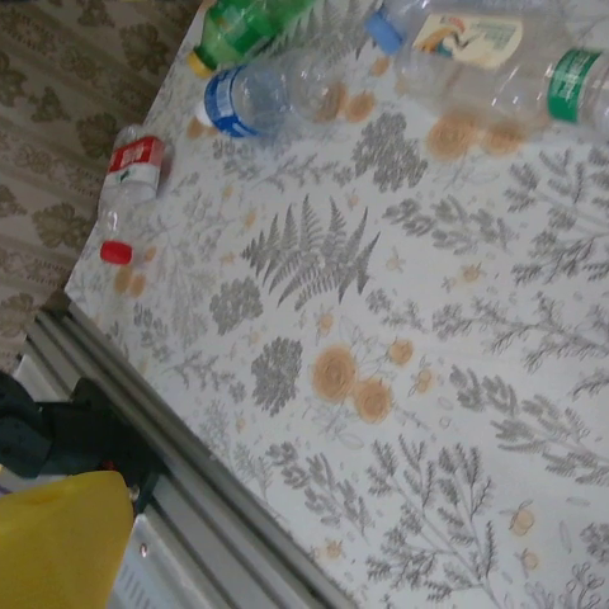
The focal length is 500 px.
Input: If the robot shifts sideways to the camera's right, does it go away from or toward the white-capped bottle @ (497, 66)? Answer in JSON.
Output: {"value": "toward"}
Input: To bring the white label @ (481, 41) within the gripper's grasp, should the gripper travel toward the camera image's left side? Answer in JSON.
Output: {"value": "no"}
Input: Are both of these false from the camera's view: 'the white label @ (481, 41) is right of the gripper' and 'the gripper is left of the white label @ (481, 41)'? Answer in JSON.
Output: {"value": "no"}
